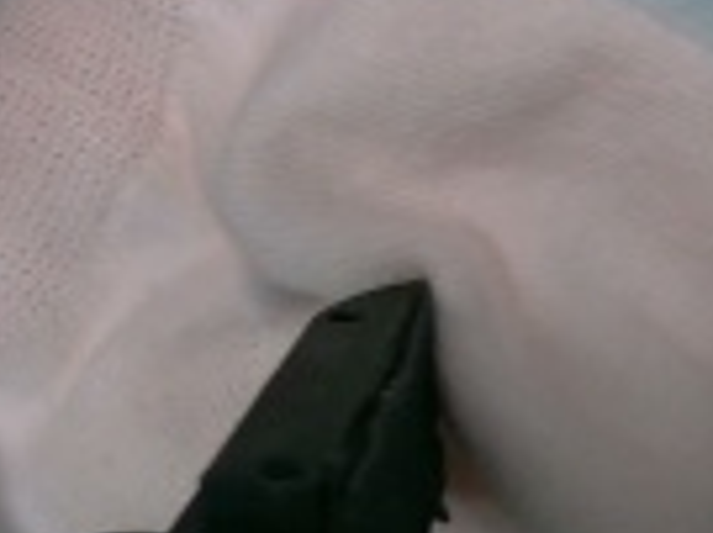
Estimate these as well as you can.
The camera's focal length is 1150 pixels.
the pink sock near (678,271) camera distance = 0.087 meters
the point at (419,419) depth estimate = 0.089 meters
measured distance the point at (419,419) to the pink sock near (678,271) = 0.023 meters
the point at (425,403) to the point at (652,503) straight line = 0.020 meters
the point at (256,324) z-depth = 0.098 meters
